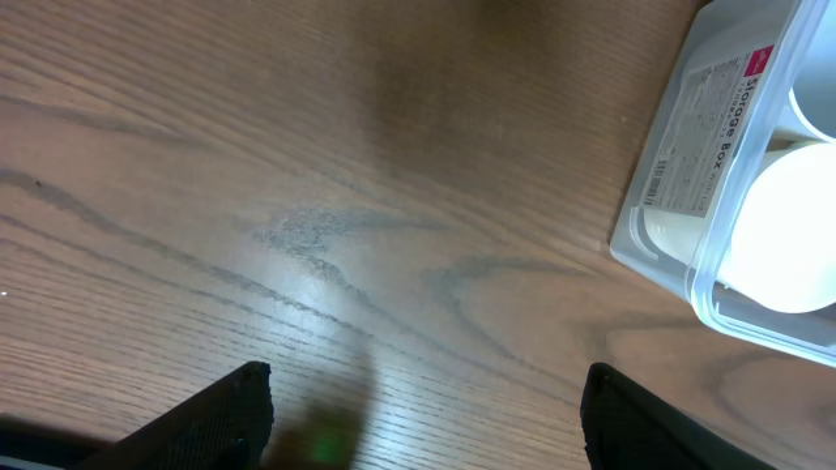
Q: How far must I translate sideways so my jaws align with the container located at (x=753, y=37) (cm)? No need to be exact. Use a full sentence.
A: The side offset from the fingertips to the container located at (x=753, y=37) works out to 15 centimetres to the right.
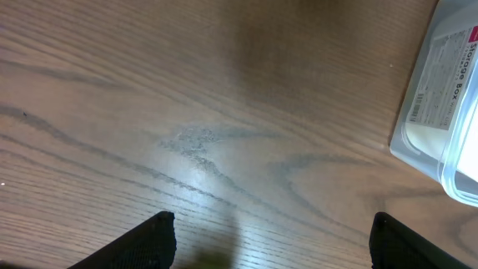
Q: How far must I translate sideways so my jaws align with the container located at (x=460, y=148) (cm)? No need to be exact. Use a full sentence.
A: The side offset from the fingertips to the container located at (x=460, y=148) works out to 13 centimetres to the right.
